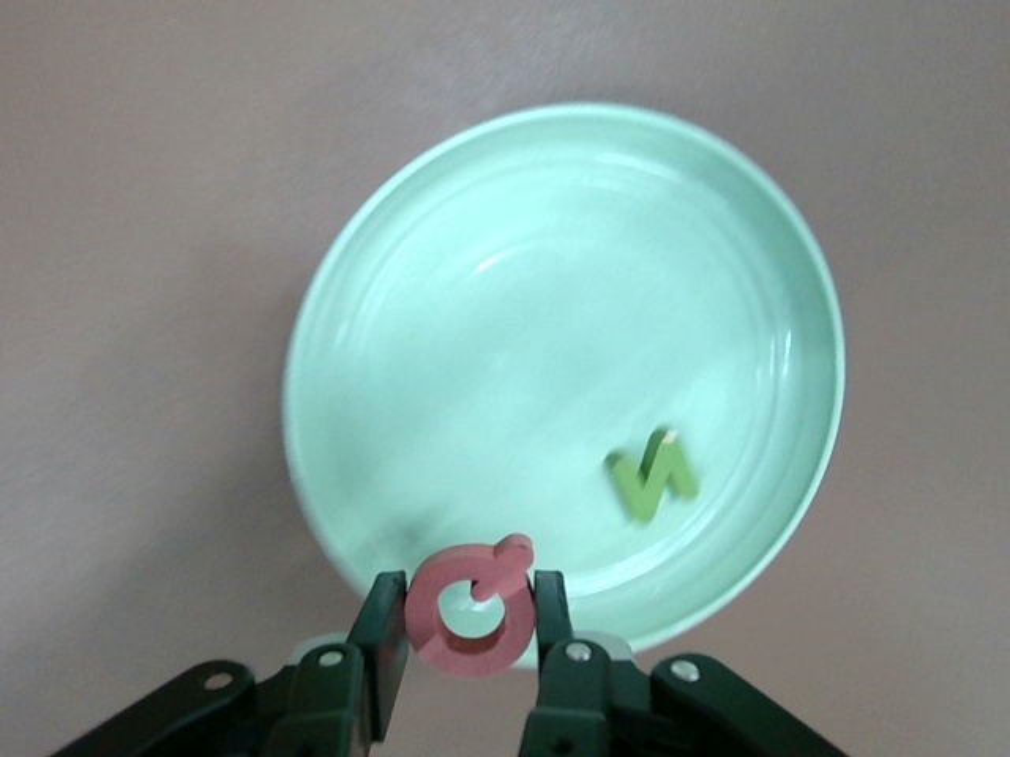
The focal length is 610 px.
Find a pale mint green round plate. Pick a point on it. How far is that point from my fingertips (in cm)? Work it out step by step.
Where the fingertips would meet: at (468, 603), depth ≈ 16.4 cm
Pale mint green round plate: at (475, 314), depth ≈ 22.0 cm
Forward = object depth − fingertip depth = 22.0 − 16.4 = 5.6 cm
Right of the fingertips ≈ -0.1 cm
Down from the fingertips ≈ -8.4 cm
Distance = √(forward² + right² + down²) = √(5.6² + (-0.1)² + (-8.4)²) = 10.1 cm
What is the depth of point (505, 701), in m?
0.262
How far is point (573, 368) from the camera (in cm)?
23.1
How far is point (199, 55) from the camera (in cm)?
19.3
